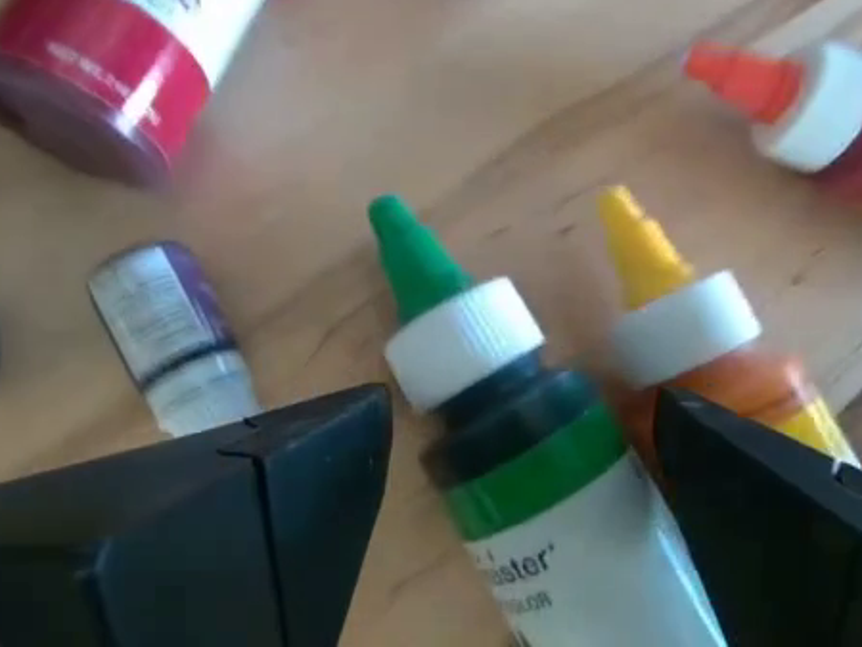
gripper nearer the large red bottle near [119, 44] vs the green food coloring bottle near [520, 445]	the green food coloring bottle
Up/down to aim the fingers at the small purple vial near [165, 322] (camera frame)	up
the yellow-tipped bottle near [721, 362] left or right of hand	right
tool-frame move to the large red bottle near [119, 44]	7.0 centimetres left / 6.0 centimetres up / 1.6 centimetres forward
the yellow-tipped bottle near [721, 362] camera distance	11.0 centimetres
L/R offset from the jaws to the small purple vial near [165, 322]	6.2 centimetres left
